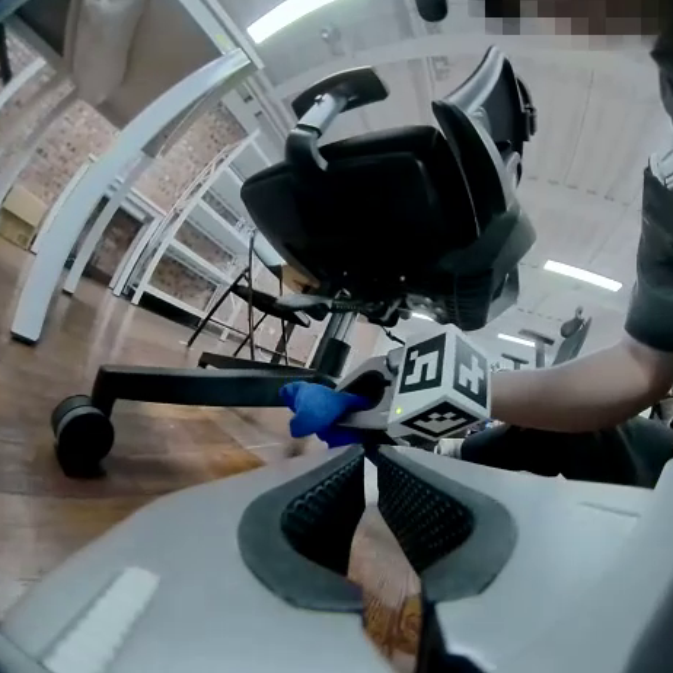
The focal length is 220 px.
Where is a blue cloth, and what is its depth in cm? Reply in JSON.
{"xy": [318, 407], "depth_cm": 24.9}
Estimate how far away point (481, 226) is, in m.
0.254
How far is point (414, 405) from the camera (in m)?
0.170
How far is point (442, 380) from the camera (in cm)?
16.0
